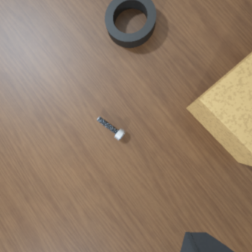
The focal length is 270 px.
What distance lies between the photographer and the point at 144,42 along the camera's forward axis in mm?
276

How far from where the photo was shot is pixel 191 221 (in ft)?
0.878

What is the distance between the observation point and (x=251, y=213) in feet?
0.869

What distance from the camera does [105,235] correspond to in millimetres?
272

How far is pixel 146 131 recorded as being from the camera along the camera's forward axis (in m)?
0.273

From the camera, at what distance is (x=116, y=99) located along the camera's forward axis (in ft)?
0.905

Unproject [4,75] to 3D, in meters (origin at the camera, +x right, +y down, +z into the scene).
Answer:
(-0.134, -0.055, 0.284)

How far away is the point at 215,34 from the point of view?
0.272 meters

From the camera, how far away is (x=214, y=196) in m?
0.267

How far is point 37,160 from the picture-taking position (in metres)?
0.279

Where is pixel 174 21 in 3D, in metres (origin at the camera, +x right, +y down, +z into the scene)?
(0.046, -0.100, 0.275)

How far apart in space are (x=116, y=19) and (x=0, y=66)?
0.135 meters

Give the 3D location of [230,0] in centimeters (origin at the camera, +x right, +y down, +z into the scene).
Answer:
(9.5, -11.6, 27.3)
